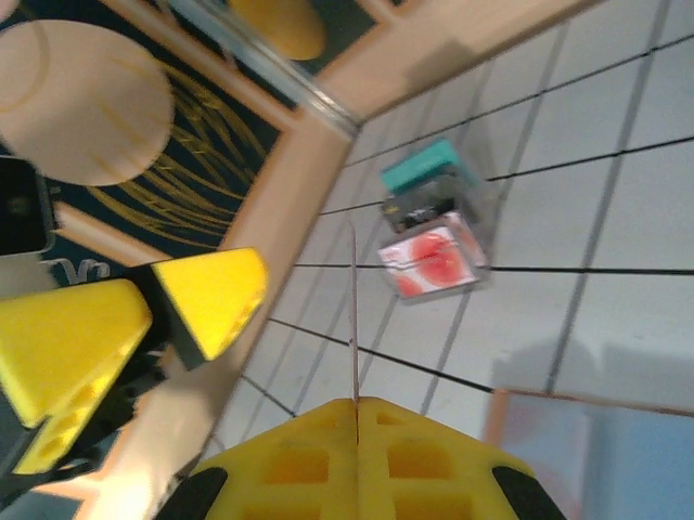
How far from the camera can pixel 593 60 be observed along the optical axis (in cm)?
39.3

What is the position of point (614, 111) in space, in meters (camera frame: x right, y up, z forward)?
(0.219, 0.125, 0.346)

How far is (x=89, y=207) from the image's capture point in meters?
0.658

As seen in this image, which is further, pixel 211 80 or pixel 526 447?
pixel 211 80

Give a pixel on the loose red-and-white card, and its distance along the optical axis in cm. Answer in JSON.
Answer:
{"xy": [432, 258], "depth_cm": 38.3}

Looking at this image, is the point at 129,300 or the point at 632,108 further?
the point at 632,108

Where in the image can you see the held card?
(355,314)

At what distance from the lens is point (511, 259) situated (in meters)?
0.359

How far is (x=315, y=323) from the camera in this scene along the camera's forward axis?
0.581 meters

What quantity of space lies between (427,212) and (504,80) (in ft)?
0.710

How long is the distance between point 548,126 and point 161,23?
646 millimetres

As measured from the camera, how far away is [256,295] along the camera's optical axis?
210 mm

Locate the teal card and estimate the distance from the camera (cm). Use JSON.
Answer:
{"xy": [426, 168], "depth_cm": 40.7}

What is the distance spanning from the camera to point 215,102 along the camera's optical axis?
0.753 meters

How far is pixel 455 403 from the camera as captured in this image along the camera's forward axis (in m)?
0.333

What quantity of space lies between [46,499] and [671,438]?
2.569 ft

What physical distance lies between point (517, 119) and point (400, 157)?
7.85 inches

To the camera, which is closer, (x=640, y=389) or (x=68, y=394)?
(x=68, y=394)

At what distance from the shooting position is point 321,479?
2.80 inches

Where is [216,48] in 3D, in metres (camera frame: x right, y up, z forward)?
(-0.231, 0.384, 0.753)
